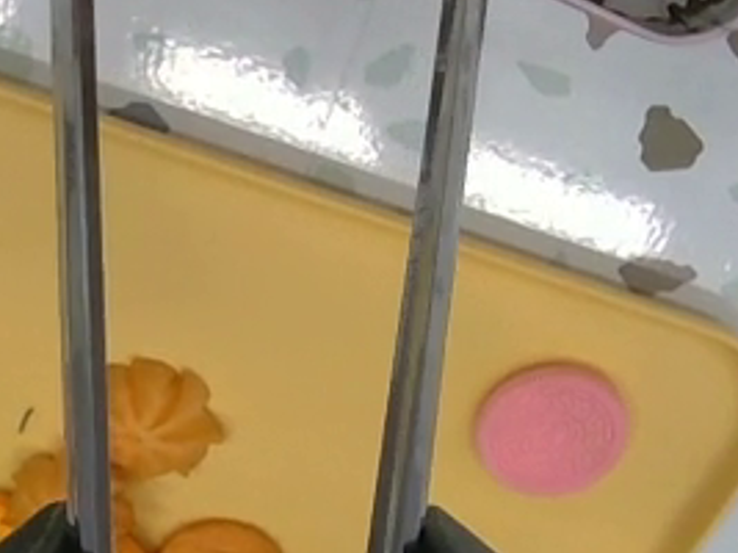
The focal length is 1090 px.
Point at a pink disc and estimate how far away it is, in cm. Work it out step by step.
Pixel: (554, 424)
Endpoints: (476, 429), (628, 429)
Span in pixels = 628 − 476 = 152 px
Real span ≈ 4.4 cm
Depth = focal length × real span / span in pixels = 1090 × 4.4 / 152 = 31.6 cm
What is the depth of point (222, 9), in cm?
27.4
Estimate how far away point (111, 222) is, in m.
0.303
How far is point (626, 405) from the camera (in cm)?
32.0
